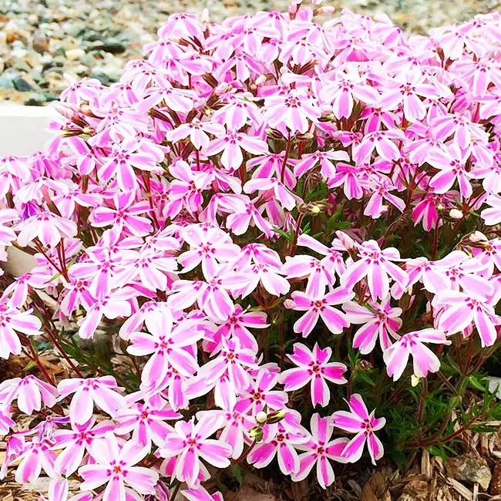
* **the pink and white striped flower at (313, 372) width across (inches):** 0.7
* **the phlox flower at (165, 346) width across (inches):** 0.9
